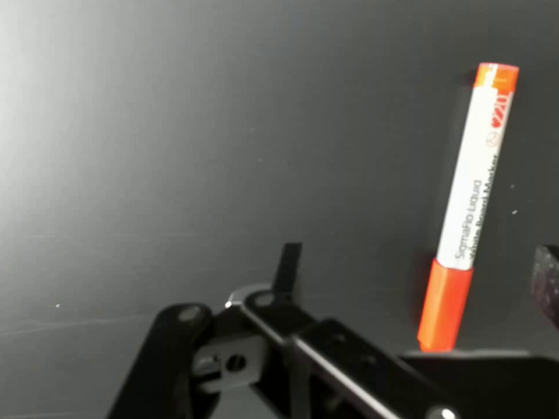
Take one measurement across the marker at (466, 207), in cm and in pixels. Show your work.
Physical span ≈ 1.7 cm
Edges: (448, 203), (484, 212)
Span in pixels = √((484 − 448)² + (212 − 203)²) = 37 px
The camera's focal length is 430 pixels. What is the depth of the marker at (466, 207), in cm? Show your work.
Depth = focal length × physical span / span in pixels = 430 × 1.7 / 37 = 19.8 cm
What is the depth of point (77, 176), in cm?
20.5
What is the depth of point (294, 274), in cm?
13.1
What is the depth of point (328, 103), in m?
0.19
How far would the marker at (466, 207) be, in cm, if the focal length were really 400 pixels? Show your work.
Depth = focal length × physical span / span in pixels = 400 × 1.7 / 37 = 18.4 cm
